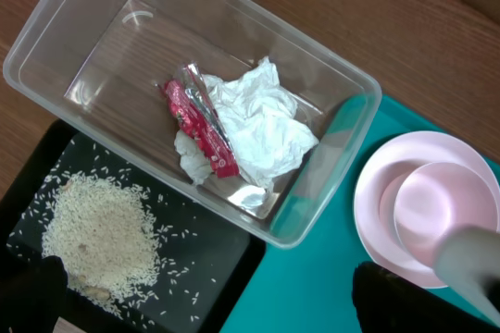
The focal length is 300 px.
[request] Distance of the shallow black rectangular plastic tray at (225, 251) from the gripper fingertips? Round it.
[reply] About 28 centimeters
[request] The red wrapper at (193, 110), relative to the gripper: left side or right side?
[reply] Left
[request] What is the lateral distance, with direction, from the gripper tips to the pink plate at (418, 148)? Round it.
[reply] 26 centimeters right
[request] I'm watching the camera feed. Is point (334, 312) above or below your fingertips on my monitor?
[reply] Below
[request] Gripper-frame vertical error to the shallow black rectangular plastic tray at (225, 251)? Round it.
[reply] 18 centimeters down
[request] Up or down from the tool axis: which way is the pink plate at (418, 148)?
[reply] Down
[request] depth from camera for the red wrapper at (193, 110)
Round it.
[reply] About 32 centimeters
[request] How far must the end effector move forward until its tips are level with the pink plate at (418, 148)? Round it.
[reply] About 27 centimeters
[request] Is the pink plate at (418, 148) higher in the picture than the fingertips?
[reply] Yes
